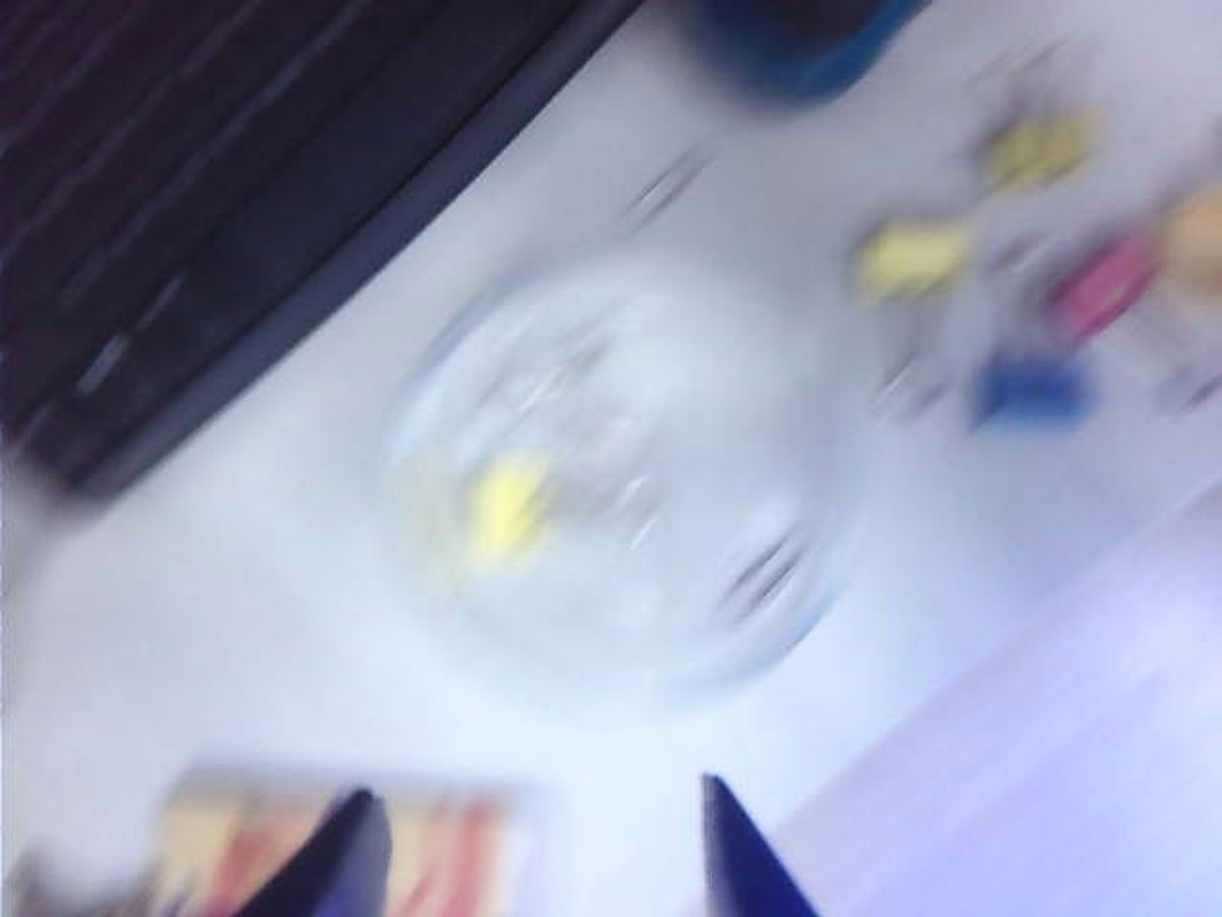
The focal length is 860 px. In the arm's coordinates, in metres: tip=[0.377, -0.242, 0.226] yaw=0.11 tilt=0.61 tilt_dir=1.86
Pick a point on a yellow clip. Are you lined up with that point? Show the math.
Yellow clip: pixel (909, 258)
Going straight down, the gripper lands at: (655, 646)
Gap right in the picture ≈ 0.067 m
Gap up in the picture ≈ 0.107 m
Picture right, in the arm's axes = (cos(yaw), sin(yaw)) = (cos(0.11), sin(0.11)) = (0.994, 0.110)
Picture up, in the arm's axes = (-sin(yaw), cos(yaw)) = (-0.110, 0.994)
Move = gap right × picture right + gap up × picture up = 0.067 × (0.994, 0.110) + 0.107 × (-0.110, 0.994) = (0.055, 0.114) m
Goal = tip + move = (0.377, -0.242) + (0.055, 0.114) = (0.432, -0.128) m
Distance to move = √(0.055² + 0.114²) = 0.127 m
Lined up (within 0.02 m)? 0.127 ≥ 0.02, so no
